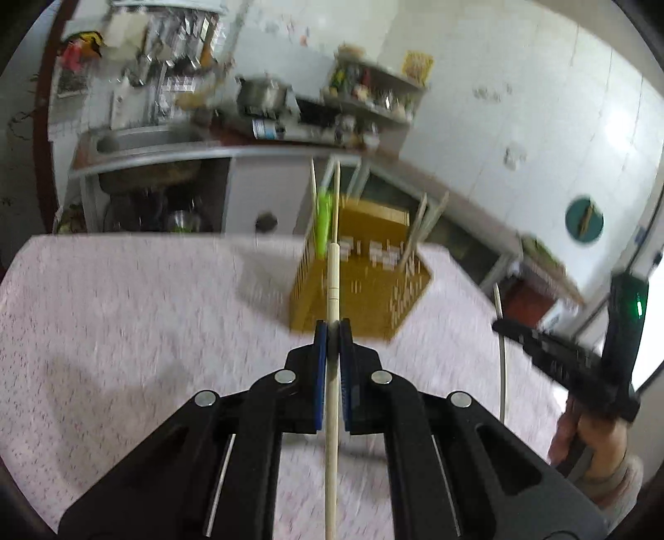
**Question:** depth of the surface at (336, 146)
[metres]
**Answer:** 1.352 meters

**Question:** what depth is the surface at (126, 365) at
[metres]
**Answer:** 0.198 meters

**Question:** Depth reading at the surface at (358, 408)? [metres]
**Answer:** 0.069 meters

